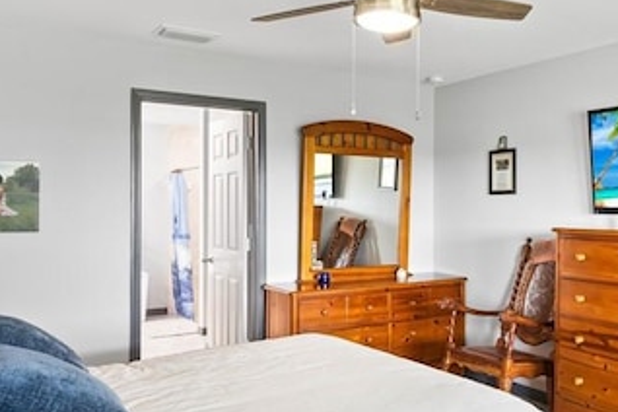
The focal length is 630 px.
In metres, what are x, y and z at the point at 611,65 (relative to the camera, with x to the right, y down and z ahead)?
(1.95, -0.92, 3.83)

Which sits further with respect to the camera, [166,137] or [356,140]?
[166,137]

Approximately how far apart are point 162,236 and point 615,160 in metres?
5.99

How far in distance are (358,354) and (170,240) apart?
5817 mm

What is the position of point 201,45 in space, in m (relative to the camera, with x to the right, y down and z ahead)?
(-0.67, -1.05, 4.39)

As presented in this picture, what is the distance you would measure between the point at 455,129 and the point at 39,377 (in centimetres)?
404

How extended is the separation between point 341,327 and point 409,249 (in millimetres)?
1100

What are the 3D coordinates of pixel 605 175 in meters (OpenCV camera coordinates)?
(1.89, -0.20, 3.78)

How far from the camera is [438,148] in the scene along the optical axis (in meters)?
5.44

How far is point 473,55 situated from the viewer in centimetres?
431

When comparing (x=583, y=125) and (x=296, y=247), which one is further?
(x=296, y=247)

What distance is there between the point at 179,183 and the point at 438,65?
438 cm

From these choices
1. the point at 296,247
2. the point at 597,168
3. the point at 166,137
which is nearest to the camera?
the point at 597,168

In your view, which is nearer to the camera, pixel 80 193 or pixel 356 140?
pixel 80 193

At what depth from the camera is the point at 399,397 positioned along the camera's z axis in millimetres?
2207

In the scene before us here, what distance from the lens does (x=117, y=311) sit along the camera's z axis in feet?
14.2

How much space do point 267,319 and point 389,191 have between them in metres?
1.43

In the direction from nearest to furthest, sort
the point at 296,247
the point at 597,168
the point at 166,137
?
the point at 597,168
the point at 296,247
the point at 166,137

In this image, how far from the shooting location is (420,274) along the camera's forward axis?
17.3 feet

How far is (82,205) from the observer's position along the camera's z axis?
426 cm

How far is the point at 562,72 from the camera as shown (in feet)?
13.8

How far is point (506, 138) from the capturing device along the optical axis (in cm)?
469

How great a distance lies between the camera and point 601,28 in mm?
3514
